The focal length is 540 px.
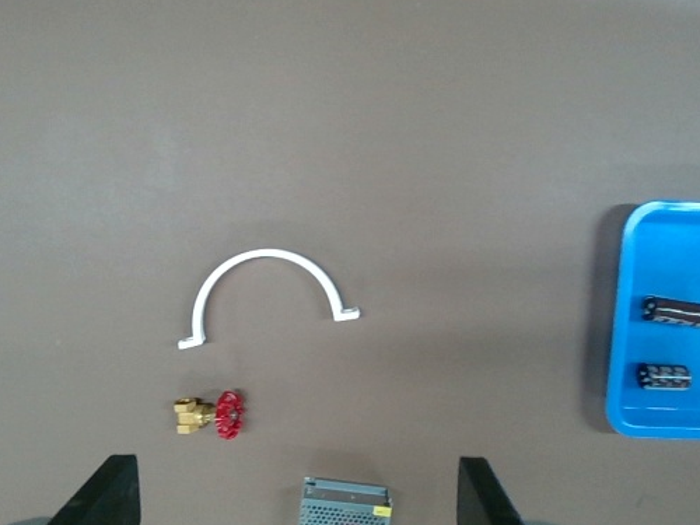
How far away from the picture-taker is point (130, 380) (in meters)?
0.603

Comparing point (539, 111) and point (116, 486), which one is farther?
point (539, 111)

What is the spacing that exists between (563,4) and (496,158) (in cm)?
17.9

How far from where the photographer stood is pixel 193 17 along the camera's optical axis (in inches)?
22.91

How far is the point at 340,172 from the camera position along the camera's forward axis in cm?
60.1

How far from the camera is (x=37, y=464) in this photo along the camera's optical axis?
60.4 cm

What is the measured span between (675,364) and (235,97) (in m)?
0.585

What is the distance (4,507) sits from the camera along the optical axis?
0.605 m

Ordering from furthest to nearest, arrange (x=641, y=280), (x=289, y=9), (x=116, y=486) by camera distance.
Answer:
(x=641, y=280) → (x=289, y=9) → (x=116, y=486)

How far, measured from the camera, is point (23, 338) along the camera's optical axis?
0.594 m

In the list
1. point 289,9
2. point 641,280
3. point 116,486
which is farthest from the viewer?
point 641,280

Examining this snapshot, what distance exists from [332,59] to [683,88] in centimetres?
39.0

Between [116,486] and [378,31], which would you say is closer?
[116,486]

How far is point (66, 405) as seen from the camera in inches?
23.67

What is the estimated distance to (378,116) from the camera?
59.9 cm

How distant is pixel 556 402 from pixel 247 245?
39.9cm

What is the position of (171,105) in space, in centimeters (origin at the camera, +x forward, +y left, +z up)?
(58.6, 19.4, 17.0)

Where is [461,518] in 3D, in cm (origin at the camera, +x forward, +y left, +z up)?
(14.6, -3.0, -7.0)

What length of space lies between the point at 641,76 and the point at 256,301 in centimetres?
49.4

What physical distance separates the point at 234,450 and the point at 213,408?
0.058 metres

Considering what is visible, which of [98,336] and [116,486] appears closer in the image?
[116,486]

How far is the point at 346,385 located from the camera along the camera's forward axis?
2.025ft

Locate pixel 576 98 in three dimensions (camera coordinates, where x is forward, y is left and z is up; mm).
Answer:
(609, -248, 180)
